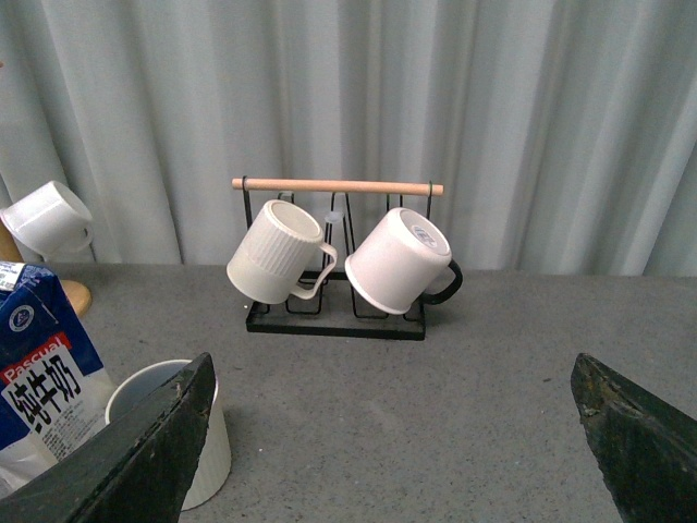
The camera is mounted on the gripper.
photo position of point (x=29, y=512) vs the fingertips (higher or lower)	lower
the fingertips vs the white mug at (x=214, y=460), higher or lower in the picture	higher
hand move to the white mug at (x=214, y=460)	4.6in to the left, 9.4in down and 5.7in forward
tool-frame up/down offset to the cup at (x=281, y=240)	5.4in down
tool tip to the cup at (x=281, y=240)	14.6in
